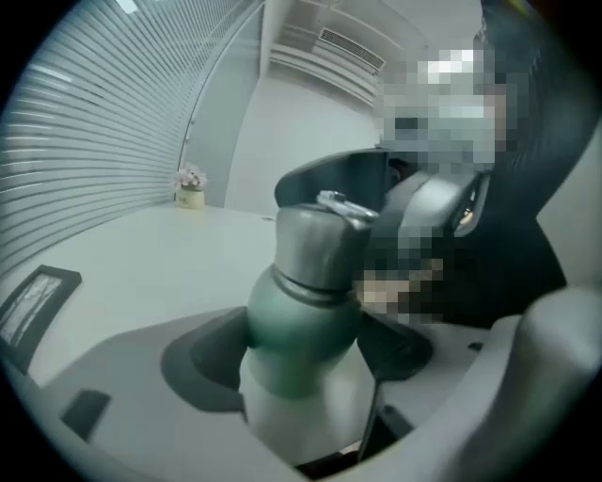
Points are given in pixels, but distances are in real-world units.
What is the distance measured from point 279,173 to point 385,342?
1.922 metres

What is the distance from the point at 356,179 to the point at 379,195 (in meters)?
0.028

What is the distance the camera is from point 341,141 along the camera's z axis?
1.879 m

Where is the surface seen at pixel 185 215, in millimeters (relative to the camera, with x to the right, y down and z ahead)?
(-422, -91, 427)

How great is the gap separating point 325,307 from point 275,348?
37mm

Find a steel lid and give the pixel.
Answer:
(320, 246)

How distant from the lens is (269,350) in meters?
0.066

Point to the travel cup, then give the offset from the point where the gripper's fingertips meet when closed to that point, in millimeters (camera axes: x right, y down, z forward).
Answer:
(299,325), offset (-9, -14, -51)

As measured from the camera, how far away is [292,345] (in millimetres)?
61

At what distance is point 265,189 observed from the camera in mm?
1716

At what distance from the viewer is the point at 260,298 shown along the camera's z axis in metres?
0.068

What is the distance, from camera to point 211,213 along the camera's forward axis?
530mm

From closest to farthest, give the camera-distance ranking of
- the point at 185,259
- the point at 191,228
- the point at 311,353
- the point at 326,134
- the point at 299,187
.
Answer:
the point at 311,353
the point at 299,187
the point at 185,259
the point at 191,228
the point at 326,134

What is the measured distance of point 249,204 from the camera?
66.97 inches

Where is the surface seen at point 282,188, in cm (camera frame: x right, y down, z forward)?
(-1.2, -3.3, 8.6)

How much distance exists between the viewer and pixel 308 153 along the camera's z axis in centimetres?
176.5

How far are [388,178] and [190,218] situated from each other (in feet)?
1.772

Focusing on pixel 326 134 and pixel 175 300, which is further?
pixel 326 134

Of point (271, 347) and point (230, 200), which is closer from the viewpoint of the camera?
point (271, 347)
